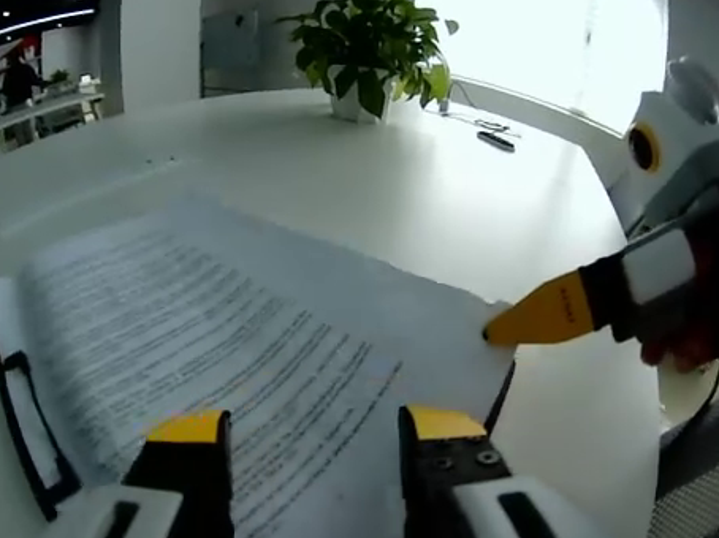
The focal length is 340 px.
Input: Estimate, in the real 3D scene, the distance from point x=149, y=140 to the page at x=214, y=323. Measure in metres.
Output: 0.502 m.
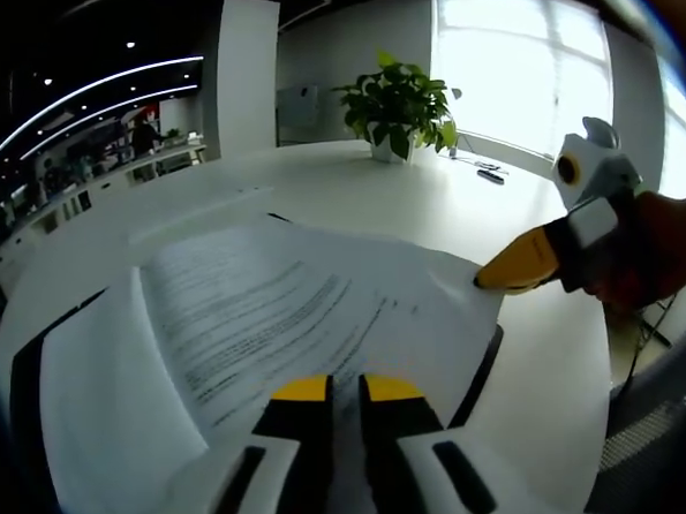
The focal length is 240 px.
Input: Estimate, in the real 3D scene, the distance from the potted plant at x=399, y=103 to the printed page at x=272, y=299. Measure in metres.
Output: 0.638 m.
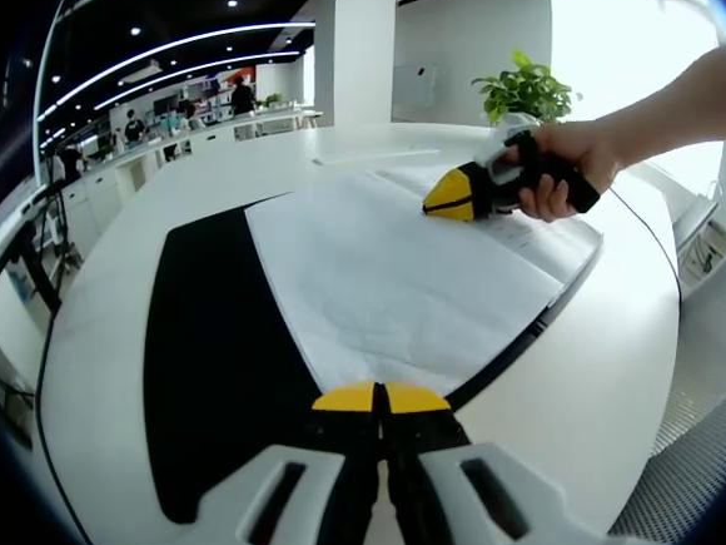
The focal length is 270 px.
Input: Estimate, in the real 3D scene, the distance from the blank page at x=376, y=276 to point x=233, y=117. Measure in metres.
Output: 4.686 m.
